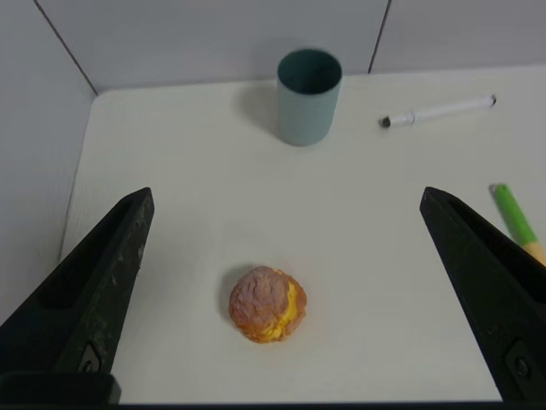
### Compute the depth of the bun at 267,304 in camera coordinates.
34.5 cm

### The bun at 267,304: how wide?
7.2 cm

